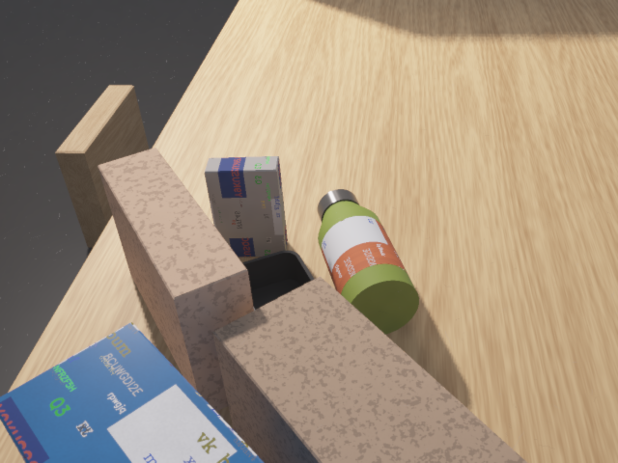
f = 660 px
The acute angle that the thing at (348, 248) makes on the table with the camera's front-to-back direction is 10 deg.
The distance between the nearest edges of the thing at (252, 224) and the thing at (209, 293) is 1 inch.
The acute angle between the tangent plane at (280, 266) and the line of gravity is 0 deg.
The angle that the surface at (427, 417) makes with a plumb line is 90 deg.
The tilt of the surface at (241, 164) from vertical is 90 deg.
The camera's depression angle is 38 deg.
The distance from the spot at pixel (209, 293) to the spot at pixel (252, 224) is 5 inches.
